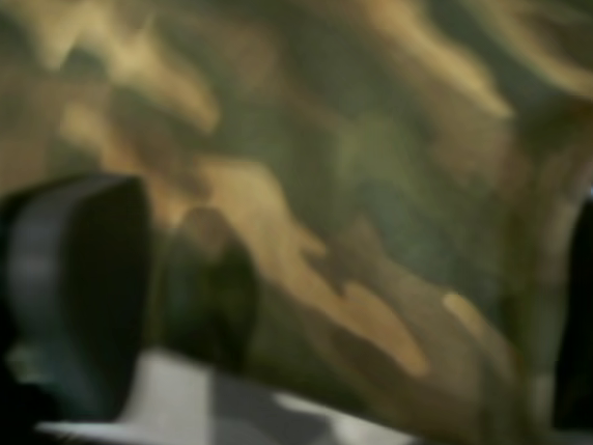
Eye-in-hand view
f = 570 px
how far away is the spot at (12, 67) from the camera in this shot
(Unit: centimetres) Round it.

13 centimeters

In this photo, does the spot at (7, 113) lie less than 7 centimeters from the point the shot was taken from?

No

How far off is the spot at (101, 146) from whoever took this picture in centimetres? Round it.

13 centimeters

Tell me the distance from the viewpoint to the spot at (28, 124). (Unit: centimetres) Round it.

13 centimeters

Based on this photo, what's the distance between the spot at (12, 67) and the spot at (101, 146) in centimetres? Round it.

3 centimeters

